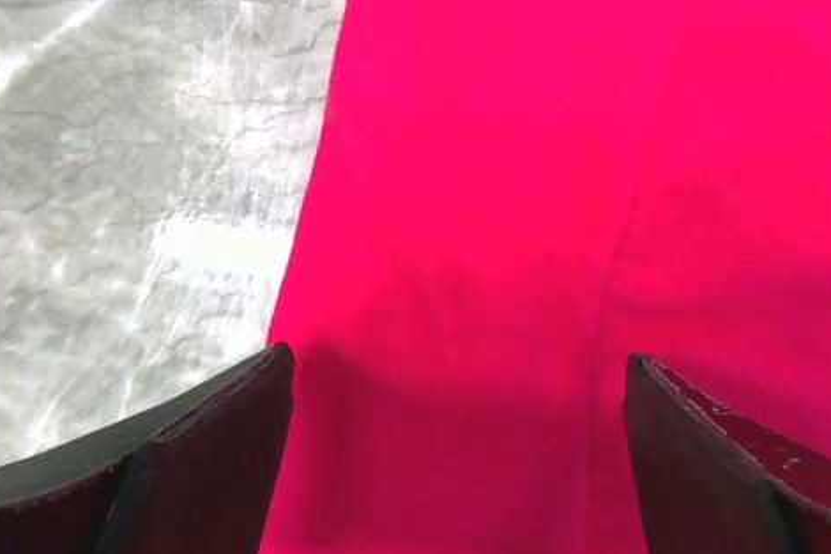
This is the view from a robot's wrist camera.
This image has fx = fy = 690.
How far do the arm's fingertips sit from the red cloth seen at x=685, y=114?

3.1 inches

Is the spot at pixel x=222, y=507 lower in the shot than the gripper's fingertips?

yes

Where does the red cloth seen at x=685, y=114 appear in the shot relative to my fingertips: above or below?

above

